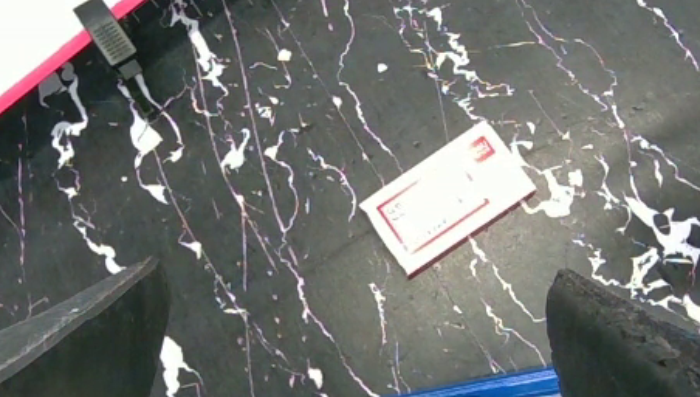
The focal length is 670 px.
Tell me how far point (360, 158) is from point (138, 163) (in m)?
0.110

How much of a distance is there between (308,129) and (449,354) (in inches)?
4.82

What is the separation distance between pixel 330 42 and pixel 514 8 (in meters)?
0.090

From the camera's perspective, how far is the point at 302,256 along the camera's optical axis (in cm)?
31.0

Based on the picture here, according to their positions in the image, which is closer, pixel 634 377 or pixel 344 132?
pixel 634 377

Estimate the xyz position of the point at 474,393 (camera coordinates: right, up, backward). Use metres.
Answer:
(0.053, -0.082, -0.282)

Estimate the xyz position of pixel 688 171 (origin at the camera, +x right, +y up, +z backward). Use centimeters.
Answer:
(14.9, 1.2, -29.2)

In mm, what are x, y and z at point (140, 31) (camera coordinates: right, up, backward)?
(-107, 85, -344)

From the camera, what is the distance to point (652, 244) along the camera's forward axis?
288 millimetres

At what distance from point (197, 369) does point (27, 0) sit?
177 millimetres

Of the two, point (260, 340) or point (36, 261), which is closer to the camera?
point (260, 340)

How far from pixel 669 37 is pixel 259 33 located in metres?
0.195

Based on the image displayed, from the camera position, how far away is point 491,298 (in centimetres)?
29.4

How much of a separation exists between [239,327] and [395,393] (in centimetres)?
7.7

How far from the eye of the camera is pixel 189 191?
0.324 meters

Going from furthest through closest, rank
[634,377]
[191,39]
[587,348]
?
1. [191,39]
2. [587,348]
3. [634,377]

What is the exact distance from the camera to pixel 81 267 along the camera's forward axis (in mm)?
325

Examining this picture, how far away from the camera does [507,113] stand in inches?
12.13

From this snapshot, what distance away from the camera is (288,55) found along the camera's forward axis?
0.330 meters

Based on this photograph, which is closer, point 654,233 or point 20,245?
point 654,233

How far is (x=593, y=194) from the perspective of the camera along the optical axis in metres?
0.296

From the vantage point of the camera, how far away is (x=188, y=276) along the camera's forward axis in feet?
1.037

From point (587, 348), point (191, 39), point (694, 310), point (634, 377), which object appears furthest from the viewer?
point (191, 39)
